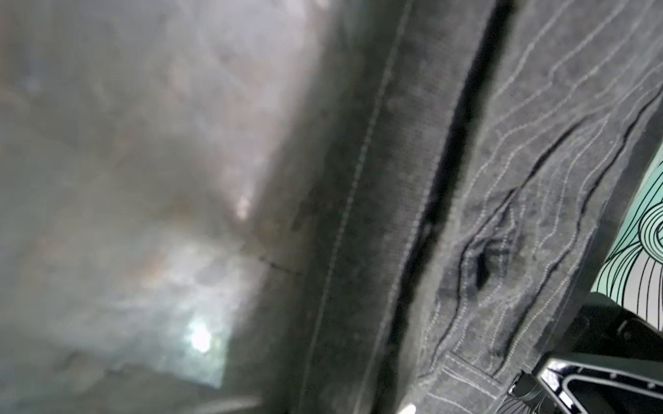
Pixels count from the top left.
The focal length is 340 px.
Comparing the surface at (x=621, y=274) with the surface at (x=538, y=196), the object at greater depth is the surface at (x=621, y=274).
Comparing the surface at (x=458, y=358) with the surface at (x=484, y=235), the object at greater depth is the surface at (x=458, y=358).
Comparing the surface at (x=499, y=212) with the surface at (x=168, y=208), the object at greater depth is the surface at (x=499, y=212).
The distance from the camera to the surface at (x=467, y=293) is 10 cm.
